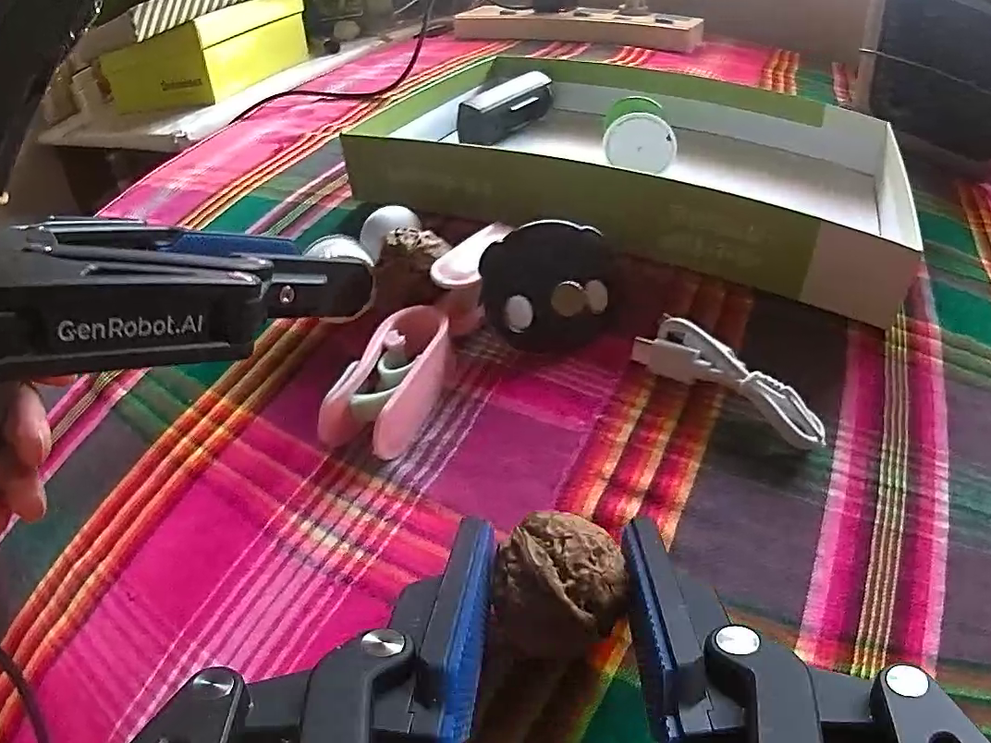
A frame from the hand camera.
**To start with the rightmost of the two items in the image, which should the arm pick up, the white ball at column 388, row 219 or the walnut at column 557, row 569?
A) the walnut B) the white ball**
A

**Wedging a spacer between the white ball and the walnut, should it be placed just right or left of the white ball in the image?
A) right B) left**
A

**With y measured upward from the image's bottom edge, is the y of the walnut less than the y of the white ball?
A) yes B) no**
A

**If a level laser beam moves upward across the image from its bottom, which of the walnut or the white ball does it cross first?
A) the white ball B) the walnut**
B

